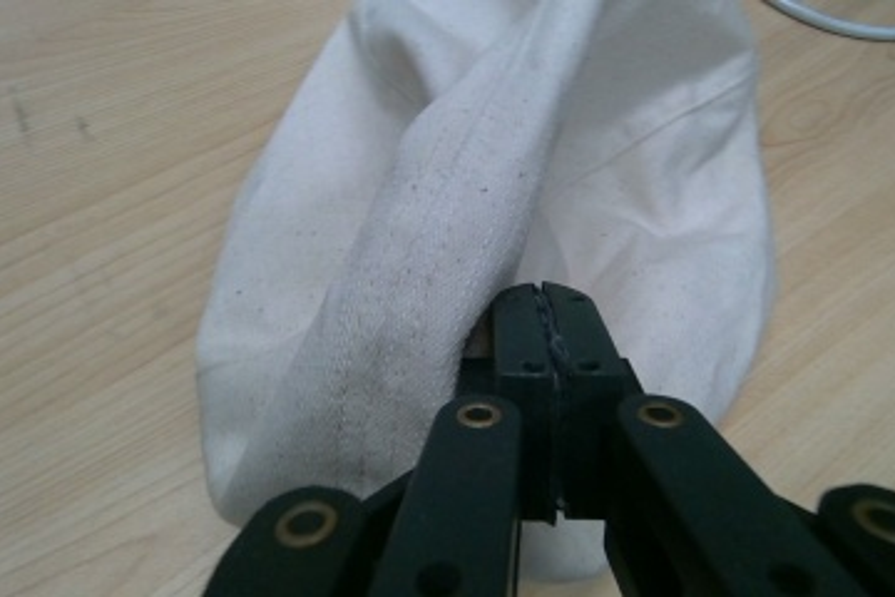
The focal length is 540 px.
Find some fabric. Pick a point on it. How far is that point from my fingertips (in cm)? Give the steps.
Where the fingertips would meet: at (531, 329), depth ~ 11.2 cm
Fabric: at (513, 143), depth ~ 11.0 cm
Ahead = object depth - fingertip depth = 11.0 - 11.2 = -0.2 cm
Right of the fingertips ~ -0.4 cm
Down from the fingertips ~ -3.8 cm
Distance = sqrt(ahead**2 + right**2 + down**2) = sqrt((-0.2)**2 + (-0.4)**2 + (-3.8)**2) = 3.8 cm
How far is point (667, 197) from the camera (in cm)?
20.4
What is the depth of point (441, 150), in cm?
11.0
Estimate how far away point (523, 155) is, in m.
0.109
